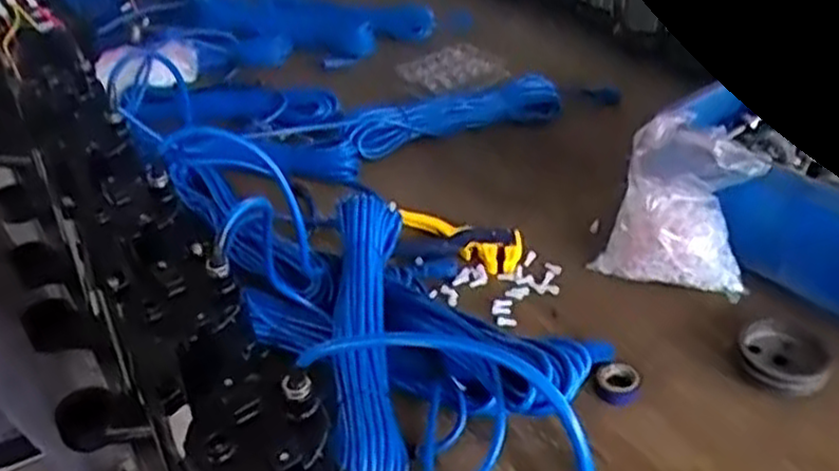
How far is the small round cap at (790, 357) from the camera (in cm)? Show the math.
Opposite edges: (739, 357), (832, 357)
Real size ≈ 9.5 cm
Size in pixels = 832 - 739 = 93 px
Focal length ≈ 790 px
Distance from the camera = focal length × real size / size in pixels = 790 × 9.5 / 93 = 80.7 cm
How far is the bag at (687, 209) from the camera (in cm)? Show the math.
Opposite edges: (690, 112), (653, 282)
Real size ≈ 19.7 cm
Size in pixels = √((690 - 653)² + (282 - 112)²) = 174 px
Distance from the camera = focal length × real size / size in pixels = 790 × 19.7 / 174 = 89.4 cm
